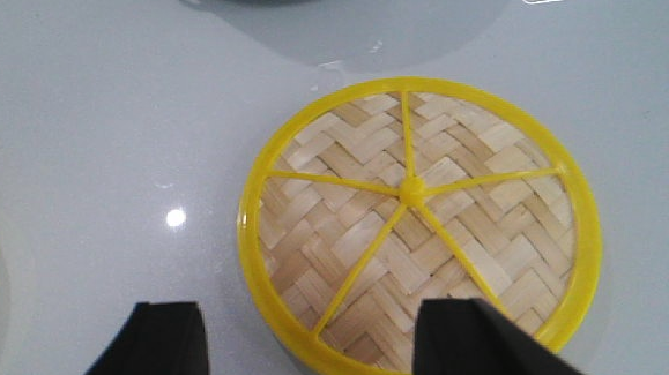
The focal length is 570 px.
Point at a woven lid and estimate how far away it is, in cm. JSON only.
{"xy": [408, 190], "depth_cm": 33.4}
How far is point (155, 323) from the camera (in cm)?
10.3
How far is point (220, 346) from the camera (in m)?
0.35
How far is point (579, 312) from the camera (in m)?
0.32
